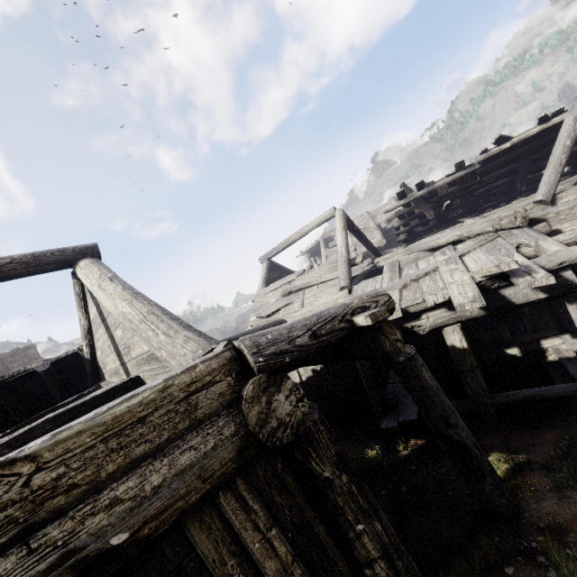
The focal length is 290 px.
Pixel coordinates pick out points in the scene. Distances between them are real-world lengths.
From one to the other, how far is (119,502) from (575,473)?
5.99m

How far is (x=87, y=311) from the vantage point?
6.46 m

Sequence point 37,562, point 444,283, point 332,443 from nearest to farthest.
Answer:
point 37,562 < point 332,443 < point 444,283

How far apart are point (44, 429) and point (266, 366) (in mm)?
2835

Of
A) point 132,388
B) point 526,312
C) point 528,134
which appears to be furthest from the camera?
point 528,134

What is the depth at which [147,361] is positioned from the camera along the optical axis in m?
4.07

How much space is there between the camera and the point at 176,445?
1922 mm

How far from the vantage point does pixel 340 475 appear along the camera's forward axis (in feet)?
8.16

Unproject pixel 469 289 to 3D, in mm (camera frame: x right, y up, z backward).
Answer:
(3544, -27, -5656)

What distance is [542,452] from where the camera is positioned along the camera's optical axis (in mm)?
5004

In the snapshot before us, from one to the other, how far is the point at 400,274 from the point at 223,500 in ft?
24.8

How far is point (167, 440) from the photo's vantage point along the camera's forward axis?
192 centimetres

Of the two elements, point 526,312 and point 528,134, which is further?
point 528,134

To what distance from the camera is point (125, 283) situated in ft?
14.9

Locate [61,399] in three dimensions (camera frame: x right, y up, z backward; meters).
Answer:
(-6.22, -3.05, -7.91)

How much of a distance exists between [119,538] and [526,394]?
24.7 ft

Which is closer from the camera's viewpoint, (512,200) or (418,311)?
(418,311)

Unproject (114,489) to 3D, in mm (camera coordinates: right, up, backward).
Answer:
(-1008, -1165, -1676)

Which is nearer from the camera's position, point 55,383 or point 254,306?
point 55,383

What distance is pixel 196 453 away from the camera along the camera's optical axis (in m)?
1.93

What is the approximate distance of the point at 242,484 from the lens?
6.84ft

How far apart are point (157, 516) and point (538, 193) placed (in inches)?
471

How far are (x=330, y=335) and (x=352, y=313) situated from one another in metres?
0.53
